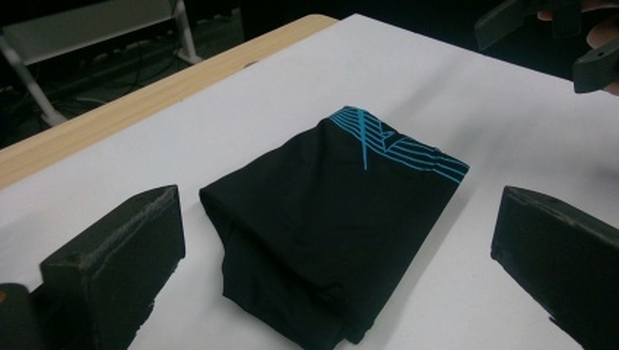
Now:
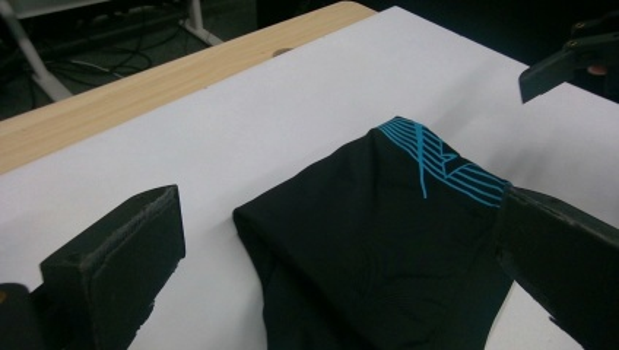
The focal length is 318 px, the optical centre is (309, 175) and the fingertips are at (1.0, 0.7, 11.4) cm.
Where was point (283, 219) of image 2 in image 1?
[239, 193]
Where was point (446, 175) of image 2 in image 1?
[385, 150]
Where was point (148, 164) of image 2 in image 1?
[132, 165]
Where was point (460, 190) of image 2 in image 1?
[396, 160]
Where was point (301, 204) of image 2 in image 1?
[255, 182]
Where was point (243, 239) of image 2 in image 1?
[208, 214]
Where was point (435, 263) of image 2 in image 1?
[368, 218]
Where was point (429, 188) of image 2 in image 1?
[370, 161]
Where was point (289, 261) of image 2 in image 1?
[242, 224]
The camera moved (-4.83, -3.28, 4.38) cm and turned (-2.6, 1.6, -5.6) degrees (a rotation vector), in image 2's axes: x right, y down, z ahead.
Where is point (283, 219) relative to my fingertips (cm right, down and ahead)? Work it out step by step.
In image 1: (239, 193)
Lens distortion: small
Corrected for the turn = (239, 193) rotated by (2.6, -1.6, 5.6) degrees = (229, 171)
Shift in x = 229 − 283 = -54 px
Pixels from centre = 229 − 309 = -80 px
Depth = (focal length × move right − pixels from centre × move ahead) ÷ shift = (318 × (-4.83) − (-80) × 4.38) ÷ (-54) = (-1535.94 − (-350.4)) ÷ (-54) = -1185.54 ÷ (-54) = 22.0 cm
Right of the camera = (x − centre x) × depth ÷ focal length = (283 − 309) × 22.0 ÷ 318 = -1.8 cm
Down from the camera = (y − centre y) × depth ÷ focal length = (219 − 175) × 22.0 ÷ 318 = 3.0 cm
From the fingertips = (right, down, depth) − fingertips = (-1.8, 3.0, 22.0) − (1.0, 0.7, 11.4) = (-2.8, 2.3, 10.6) cm
If I closed now, would that point be between the fingertips? no
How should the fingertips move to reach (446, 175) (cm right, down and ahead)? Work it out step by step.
In image 1: (385, 150)
Lens distortion: small
Corrected for the turn = (385, 150) rotated by (2.6, -1.6, 5.6) degrees = (379, 143)
Shift in x = 379 − 446 = -67 px
Pixels from centre = 379 − 309 = 70 px
Depth = (focal length × move right − pixels from centre × move ahead) ÷ shift = (318 × (-4.83) − 70 × 4.38) ÷ (-67) = (-1535.94 − 306.6) ÷ (-67) = -1842.54 ÷ (-67) = 27.5 cm
Right of the camera = (x − centre x) × depth ÷ focal length = (446 − 309) × 27.5 ÷ 318 = 11.8 cm
Down from the camera = (y − centre y) × depth ÷ focal length = (175 − 175) × 27.5 ÷ 318 = 0.0 cm
From the fingertips = (right, down, depth) − fingertips = (11.8, 0.0, 27.5) − (1.0, 0.7, 11.4) = (10.8, -0.7, 16.1) cm
If I closed now, would that point be between the fingertips? no
